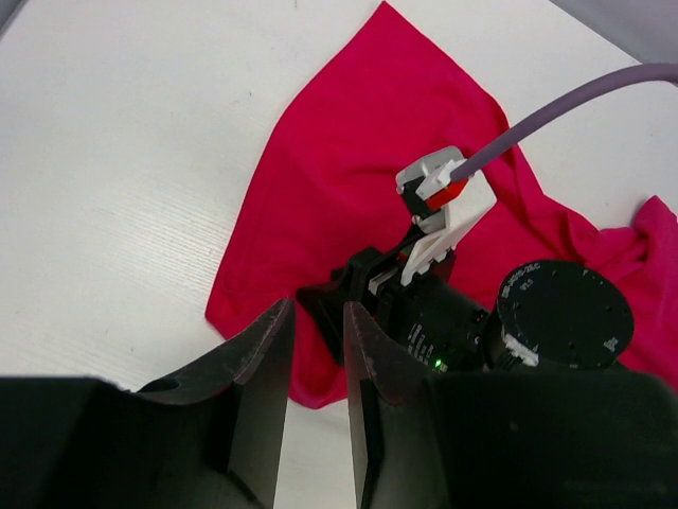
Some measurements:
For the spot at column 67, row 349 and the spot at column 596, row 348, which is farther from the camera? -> the spot at column 67, row 349
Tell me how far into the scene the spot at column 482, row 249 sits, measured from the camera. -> 43.0cm
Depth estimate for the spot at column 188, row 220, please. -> 35.7cm
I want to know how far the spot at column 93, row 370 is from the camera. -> 32.2cm
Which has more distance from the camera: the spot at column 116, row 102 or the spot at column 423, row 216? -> the spot at column 116, row 102
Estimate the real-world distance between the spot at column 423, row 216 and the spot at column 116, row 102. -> 29.1cm
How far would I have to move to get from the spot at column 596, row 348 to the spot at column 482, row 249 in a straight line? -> 26.8cm
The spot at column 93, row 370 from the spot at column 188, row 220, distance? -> 14.1cm
